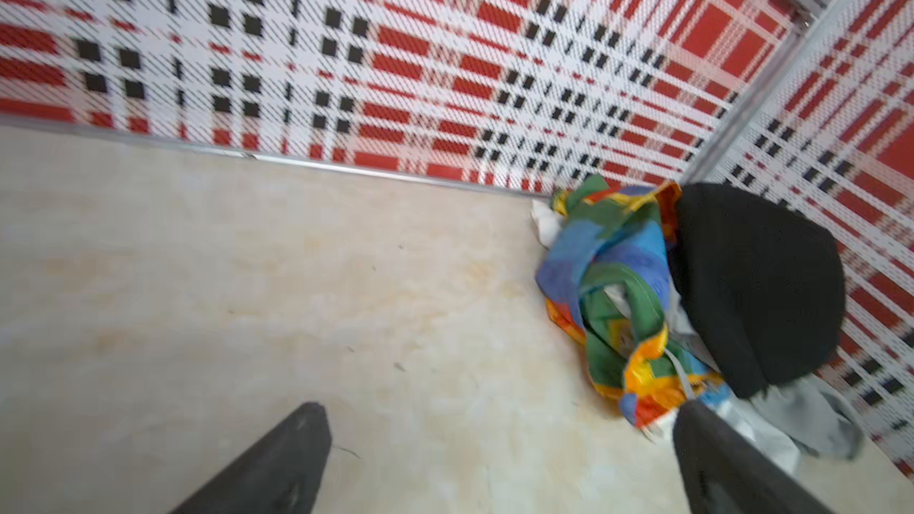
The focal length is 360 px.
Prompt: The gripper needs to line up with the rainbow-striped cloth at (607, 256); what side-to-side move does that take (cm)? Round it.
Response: right 12

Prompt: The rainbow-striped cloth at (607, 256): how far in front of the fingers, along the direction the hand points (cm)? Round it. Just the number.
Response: 27

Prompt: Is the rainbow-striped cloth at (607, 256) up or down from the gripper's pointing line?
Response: down

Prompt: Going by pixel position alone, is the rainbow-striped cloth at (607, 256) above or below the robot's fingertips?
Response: above

